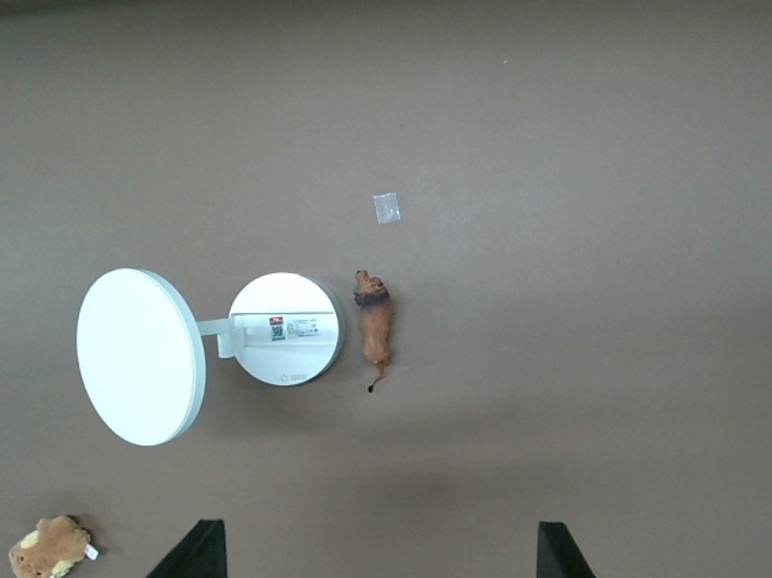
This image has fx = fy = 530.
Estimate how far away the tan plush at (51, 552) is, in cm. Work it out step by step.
Actual size: about 6.0 cm
Edge pixels: (32, 532), (69, 572)
Size in the image = sqrt((69 - 32)^2 + (572 - 532)^2) = 54 px
Distance = focal length * actual size / size in the image = 530 * 6.0 / 54 = 58.9 cm
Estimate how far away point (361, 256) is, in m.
0.57
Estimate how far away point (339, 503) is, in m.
0.59
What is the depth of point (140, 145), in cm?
57.5
